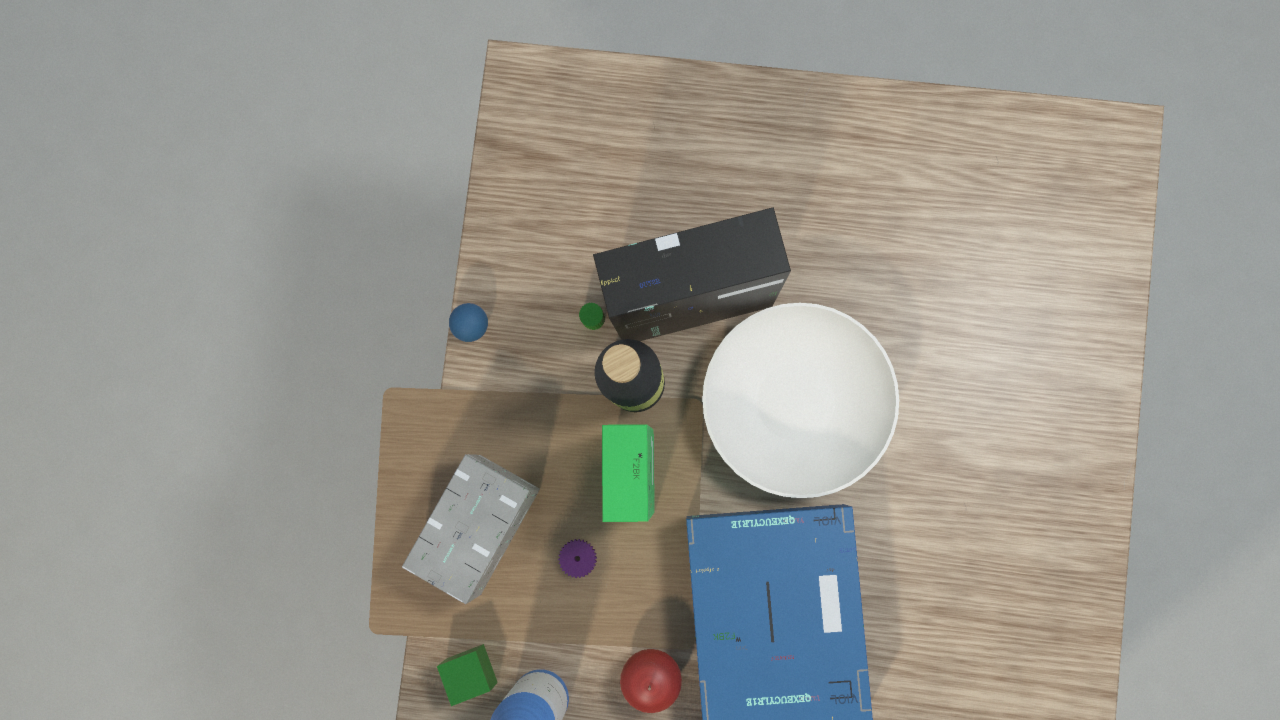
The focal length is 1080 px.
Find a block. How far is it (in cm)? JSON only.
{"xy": [467, 675], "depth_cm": 104.7}
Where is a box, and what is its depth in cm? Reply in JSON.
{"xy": [627, 473], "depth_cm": 93.1}
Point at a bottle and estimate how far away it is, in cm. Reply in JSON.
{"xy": [630, 375], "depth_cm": 87.3}
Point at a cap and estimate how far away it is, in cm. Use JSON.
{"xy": [592, 316], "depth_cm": 108.6}
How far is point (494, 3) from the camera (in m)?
2.125
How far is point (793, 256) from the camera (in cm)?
111.2
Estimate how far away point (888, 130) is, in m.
1.119
